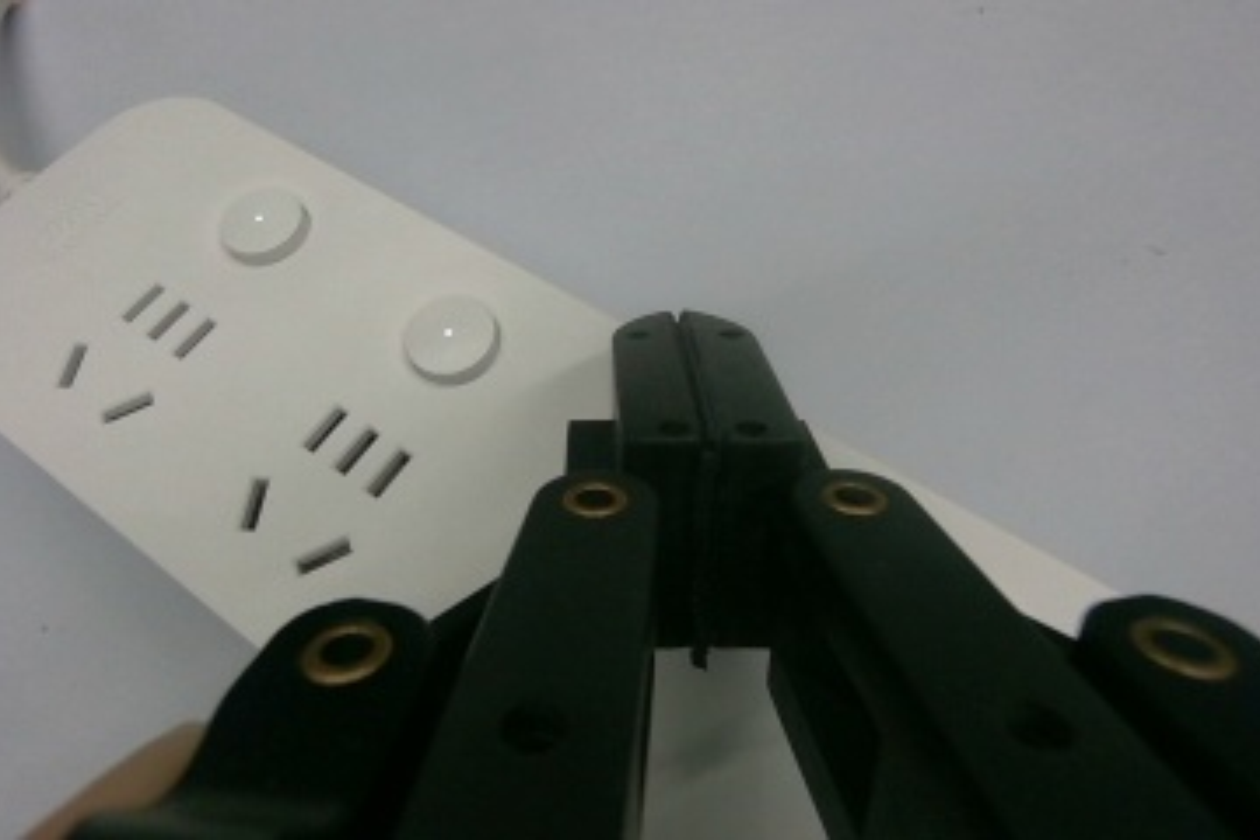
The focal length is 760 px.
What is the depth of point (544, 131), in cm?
17.8
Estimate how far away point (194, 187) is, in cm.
13.4
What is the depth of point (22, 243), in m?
0.130
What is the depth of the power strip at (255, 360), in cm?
11.9
